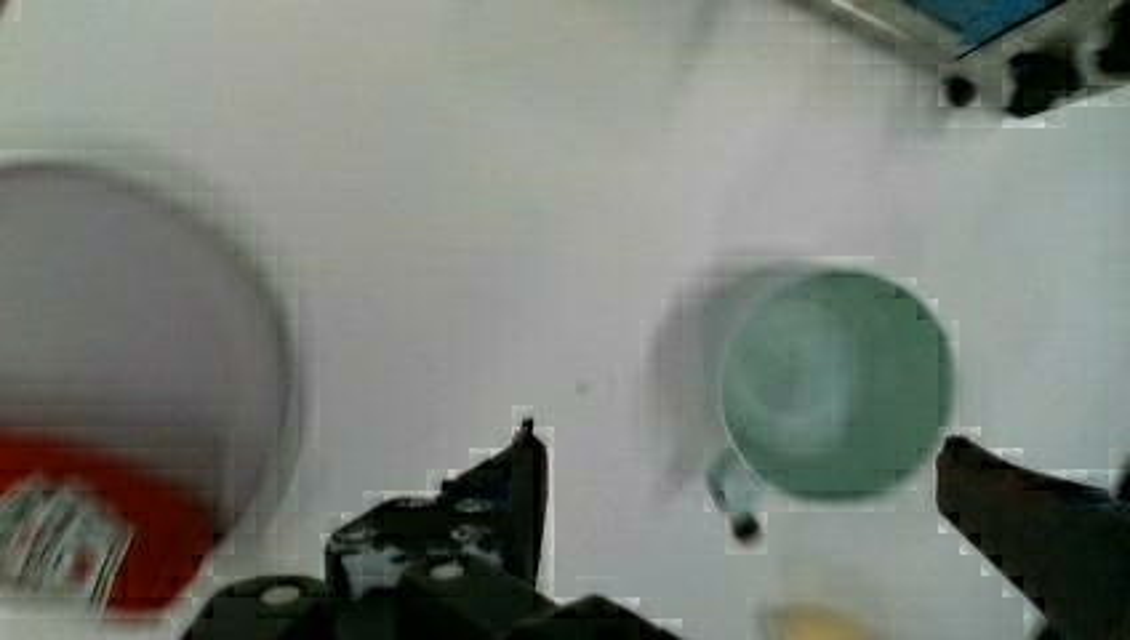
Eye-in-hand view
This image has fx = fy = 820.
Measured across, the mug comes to 124 mm.
